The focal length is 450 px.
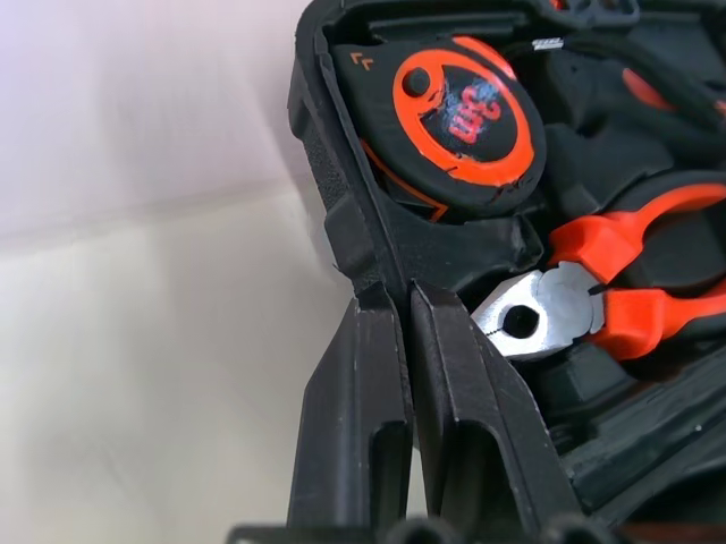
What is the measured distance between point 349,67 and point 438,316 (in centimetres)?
7.0

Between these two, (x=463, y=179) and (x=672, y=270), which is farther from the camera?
(x=672, y=270)

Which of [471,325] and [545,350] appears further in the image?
[545,350]

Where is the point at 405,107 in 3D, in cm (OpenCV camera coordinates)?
(1.1, -4.3, 11.4)

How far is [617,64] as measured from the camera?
15.6 centimetres

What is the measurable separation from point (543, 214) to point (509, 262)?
2.7 centimetres

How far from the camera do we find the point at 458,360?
2.71 inches

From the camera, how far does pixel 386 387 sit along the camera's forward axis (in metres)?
0.06

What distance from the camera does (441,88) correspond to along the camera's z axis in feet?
0.39

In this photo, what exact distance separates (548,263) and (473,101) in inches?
1.98

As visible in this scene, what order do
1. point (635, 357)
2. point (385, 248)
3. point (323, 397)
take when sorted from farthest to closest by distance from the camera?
1. point (635, 357)
2. point (385, 248)
3. point (323, 397)

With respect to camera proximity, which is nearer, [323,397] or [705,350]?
[323,397]

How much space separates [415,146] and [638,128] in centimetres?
9.1

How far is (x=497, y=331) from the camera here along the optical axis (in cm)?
11.3

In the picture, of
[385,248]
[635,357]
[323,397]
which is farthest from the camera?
[635,357]

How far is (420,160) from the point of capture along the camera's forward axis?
0.11 metres

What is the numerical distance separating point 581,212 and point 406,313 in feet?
0.25

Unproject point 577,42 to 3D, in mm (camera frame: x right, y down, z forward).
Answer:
(75, -81, 153)

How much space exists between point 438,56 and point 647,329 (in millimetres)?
95

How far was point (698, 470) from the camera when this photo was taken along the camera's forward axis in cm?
11.3

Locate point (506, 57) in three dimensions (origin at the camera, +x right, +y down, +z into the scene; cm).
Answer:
(4.9, -7.5, 15.3)

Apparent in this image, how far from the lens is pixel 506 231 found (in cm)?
12.4

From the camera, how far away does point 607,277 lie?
125mm
